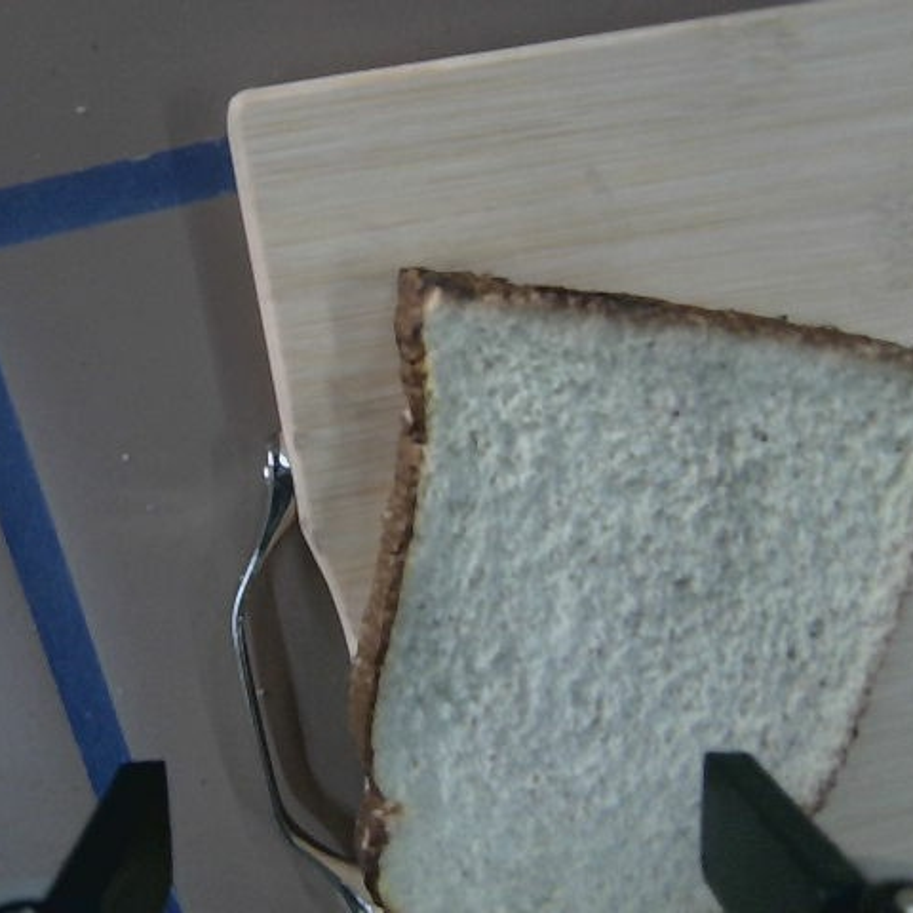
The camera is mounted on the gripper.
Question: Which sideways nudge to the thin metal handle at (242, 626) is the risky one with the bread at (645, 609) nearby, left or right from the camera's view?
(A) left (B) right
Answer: (B)

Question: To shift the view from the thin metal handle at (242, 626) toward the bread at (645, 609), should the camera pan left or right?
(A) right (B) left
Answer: (A)

